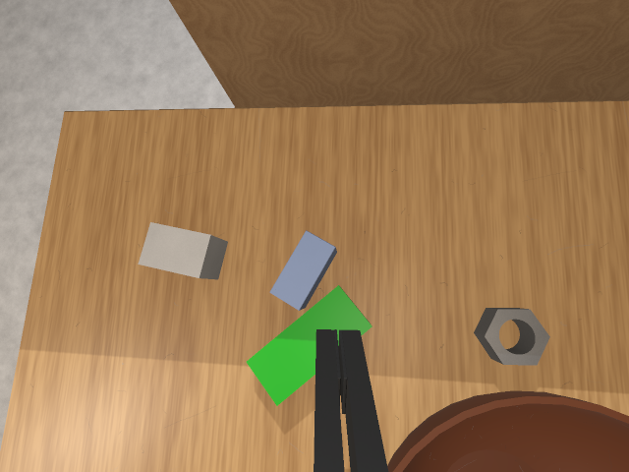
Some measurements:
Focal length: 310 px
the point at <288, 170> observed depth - 237 millimeters
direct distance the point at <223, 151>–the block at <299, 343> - 155 millimeters
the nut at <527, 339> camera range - 192 millimeters
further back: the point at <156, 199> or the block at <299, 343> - the point at <156, 199>
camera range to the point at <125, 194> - 248 millimeters
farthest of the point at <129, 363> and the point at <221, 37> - the point at <221, 37>
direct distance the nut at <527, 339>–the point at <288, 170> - 194 millimeters
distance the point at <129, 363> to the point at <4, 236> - 1380 millimeters
